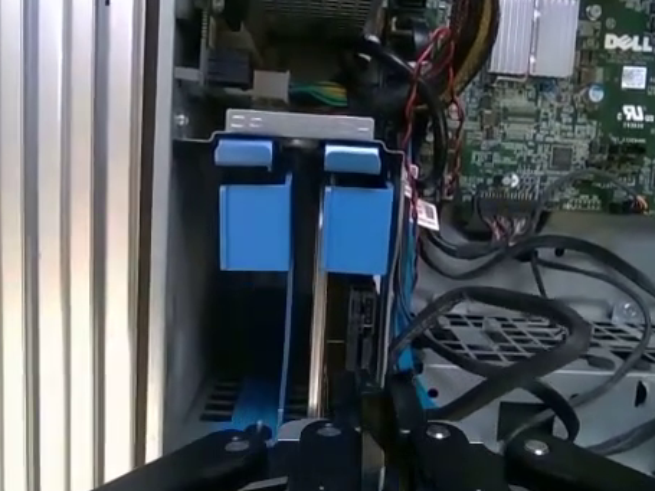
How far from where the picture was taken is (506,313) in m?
0.331

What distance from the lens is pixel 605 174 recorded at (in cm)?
30.3

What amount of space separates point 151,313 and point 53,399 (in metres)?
0.212

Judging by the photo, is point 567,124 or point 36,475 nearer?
point 567,124

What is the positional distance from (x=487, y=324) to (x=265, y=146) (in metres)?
0.188

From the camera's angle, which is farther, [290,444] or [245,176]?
[245,176]

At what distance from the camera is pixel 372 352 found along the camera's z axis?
184 mm

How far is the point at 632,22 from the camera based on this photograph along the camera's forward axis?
299mm

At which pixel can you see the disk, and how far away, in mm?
(356,301), 181 mm

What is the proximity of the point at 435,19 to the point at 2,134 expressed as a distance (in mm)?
245

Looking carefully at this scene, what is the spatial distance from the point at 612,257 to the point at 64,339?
1.043ft

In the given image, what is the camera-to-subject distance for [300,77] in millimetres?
296

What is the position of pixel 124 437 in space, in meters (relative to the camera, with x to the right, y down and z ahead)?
(-0.119, 0.112, 0.337)

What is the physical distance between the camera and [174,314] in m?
0.186

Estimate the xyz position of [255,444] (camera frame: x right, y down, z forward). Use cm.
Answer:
(-1.3, 3.6, 10.5)

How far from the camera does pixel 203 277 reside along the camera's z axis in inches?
8.85

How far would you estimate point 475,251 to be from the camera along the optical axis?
30.8 centimetres

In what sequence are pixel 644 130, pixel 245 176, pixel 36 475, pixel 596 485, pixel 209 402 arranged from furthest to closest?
1. pixel 36 475
2. pixel 644 130
3. pixel 209 402
4. pixel 245 176
5. pixel 596 485
